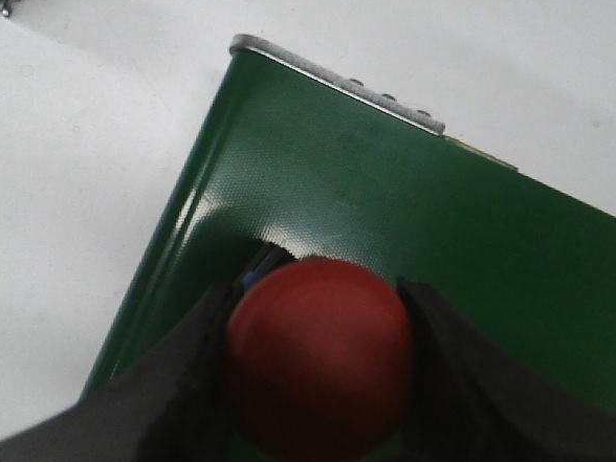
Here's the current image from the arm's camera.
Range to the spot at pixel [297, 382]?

Approx. 9.8 cm.

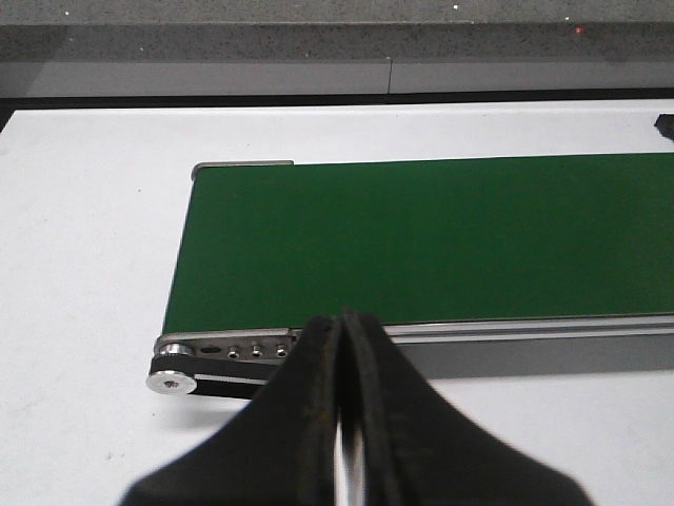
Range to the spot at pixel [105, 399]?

Approx. 35.3 cm.

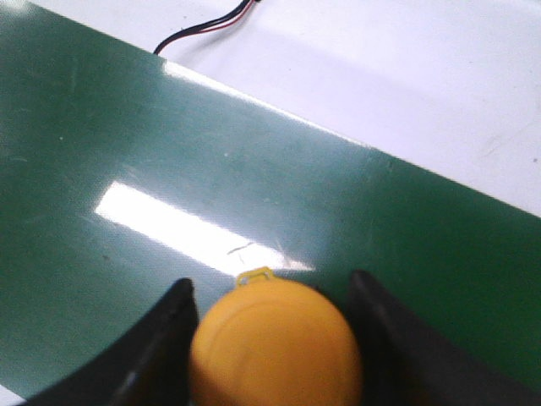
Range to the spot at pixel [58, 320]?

Approx. 16.2 cm.

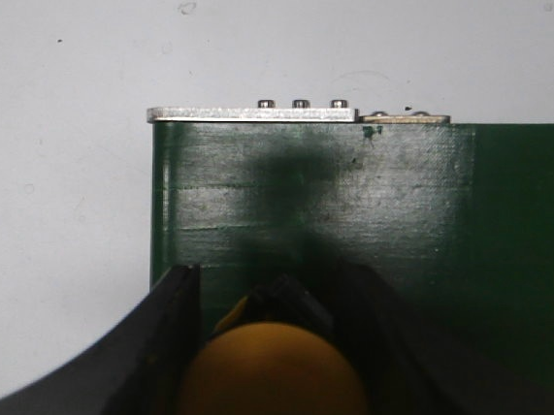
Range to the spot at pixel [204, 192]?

Approx. 17.9 cm.

